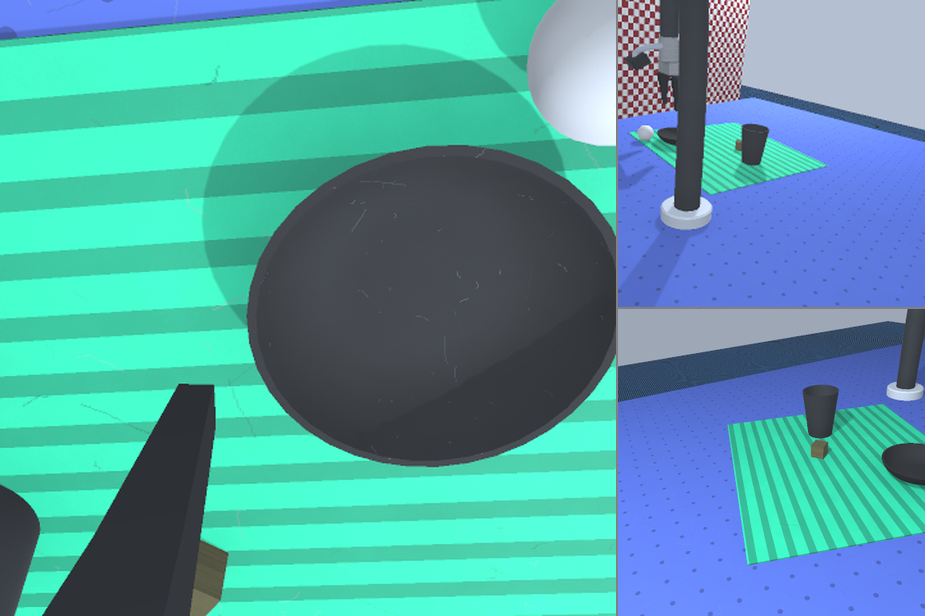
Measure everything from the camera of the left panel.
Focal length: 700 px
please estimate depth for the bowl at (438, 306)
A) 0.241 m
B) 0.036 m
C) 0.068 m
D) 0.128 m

A

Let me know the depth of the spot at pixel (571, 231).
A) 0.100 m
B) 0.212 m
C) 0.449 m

B

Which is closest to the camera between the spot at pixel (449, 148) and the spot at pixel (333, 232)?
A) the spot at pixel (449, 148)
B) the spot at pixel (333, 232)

A

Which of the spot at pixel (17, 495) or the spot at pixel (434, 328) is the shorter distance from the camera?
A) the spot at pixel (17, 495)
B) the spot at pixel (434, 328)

B

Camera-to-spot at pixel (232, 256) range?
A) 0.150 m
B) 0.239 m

B

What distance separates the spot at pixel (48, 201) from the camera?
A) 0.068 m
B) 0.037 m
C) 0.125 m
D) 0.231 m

D

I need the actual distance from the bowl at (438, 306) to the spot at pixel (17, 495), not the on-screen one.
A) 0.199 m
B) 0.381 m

A

